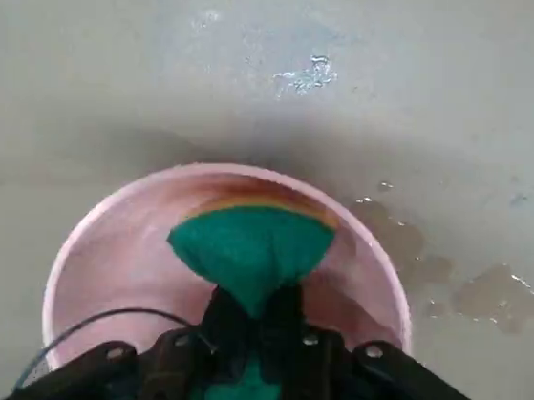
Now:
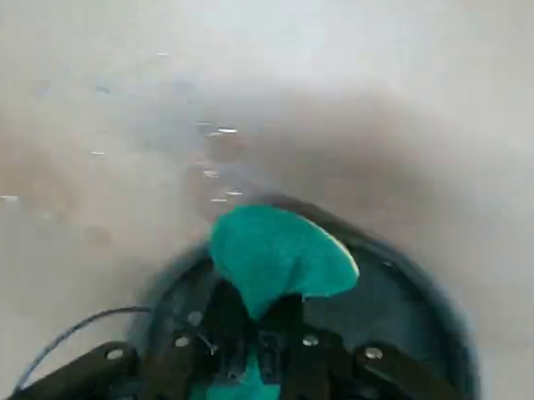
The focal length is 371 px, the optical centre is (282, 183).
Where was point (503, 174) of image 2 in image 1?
out of view
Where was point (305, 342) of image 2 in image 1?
on the gripper
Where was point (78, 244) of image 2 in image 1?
[532, 350]
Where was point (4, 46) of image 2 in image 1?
[490, 166]
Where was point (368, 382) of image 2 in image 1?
on the gripper
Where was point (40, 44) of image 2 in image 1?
[530, 161]
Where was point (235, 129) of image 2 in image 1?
out of view
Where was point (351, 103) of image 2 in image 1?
out of view
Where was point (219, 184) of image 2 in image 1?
out of view
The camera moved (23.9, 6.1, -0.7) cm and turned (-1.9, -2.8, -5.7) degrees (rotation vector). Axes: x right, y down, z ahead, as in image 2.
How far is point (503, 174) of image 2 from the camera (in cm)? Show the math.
Same point in image 1: out of view, so can't triangulate
Depth by eye ≈ 16.4 cm
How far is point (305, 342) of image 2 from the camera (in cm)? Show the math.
Same point in image 1: it moves with the camera, so can't triangulate
Depth by eye ≈ 10.2 cm
